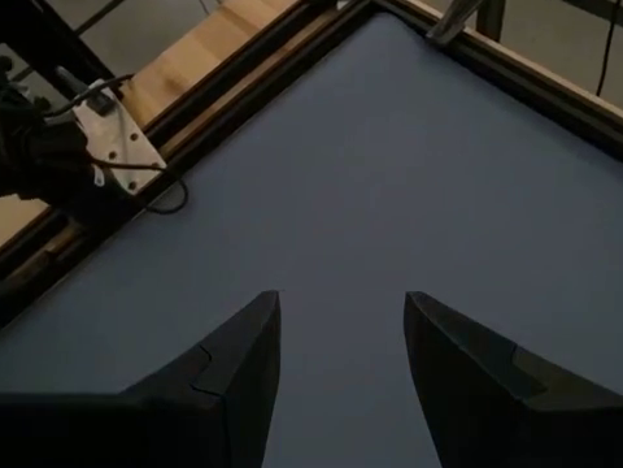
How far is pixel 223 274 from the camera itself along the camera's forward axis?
14.96 inches

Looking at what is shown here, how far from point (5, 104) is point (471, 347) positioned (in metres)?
0.376

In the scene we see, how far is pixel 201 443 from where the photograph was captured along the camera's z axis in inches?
1.92

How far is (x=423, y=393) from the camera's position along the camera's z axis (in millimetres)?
92

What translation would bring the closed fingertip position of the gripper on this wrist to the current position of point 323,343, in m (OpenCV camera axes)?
(0.001, 0.068, 0.224)

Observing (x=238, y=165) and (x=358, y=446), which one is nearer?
(x=358, y=446)

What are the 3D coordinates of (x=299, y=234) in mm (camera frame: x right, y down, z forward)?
(-11, 1, 376)

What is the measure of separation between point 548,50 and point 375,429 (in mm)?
1381

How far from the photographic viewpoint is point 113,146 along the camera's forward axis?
0.447 meters

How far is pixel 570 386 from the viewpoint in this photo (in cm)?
6.2

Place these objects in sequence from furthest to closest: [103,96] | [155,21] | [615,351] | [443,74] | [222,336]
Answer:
[155,21], [103,96], [443,74], [615,351], [222,336]

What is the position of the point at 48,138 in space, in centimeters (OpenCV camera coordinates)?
(-21.5, -7.8, 33.9)

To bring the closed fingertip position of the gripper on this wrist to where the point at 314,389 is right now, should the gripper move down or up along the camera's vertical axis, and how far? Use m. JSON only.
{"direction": "down", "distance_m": 0.100}

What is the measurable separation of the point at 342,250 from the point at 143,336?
0.639 feet

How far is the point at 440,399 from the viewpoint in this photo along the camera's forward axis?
0.084m

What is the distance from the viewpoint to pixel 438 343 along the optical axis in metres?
0.085

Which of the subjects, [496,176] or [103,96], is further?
[103,96]

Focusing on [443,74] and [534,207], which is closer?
[534,207]

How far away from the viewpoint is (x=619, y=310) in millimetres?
291

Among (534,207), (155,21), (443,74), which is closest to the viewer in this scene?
(534,207)

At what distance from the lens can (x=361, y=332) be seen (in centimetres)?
32.9

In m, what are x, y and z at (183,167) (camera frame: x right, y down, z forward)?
(-0.133, -0.069, 0.434)

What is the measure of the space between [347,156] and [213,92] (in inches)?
6.62

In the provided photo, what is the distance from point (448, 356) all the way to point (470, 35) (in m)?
0.400

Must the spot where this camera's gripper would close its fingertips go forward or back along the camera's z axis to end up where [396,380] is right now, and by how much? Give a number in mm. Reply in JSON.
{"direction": "forward", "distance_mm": 201}

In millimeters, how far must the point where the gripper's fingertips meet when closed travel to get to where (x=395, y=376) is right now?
226

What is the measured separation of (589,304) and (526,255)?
5.3 cm
